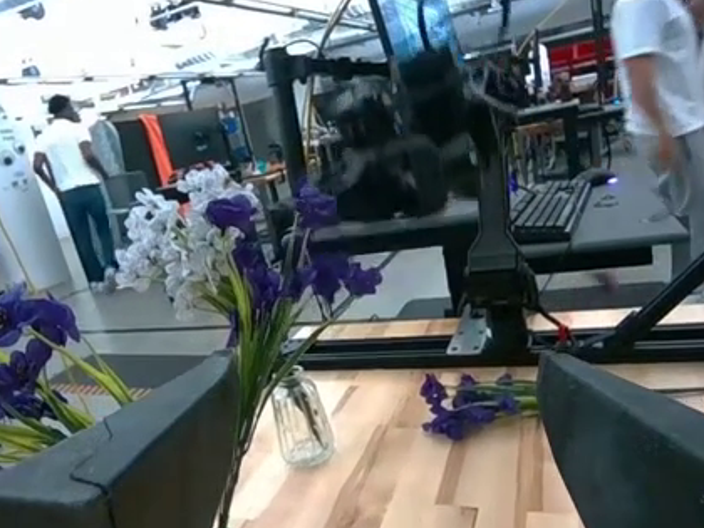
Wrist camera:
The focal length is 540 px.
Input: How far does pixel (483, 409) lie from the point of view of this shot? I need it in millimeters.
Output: 629
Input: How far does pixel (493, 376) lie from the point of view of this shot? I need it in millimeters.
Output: 731
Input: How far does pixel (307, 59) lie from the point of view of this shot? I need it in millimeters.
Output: 1146
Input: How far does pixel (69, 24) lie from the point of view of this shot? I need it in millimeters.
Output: 4720
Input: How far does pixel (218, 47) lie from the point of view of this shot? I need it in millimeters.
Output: 4962
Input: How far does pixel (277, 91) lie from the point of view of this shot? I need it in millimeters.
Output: 1161
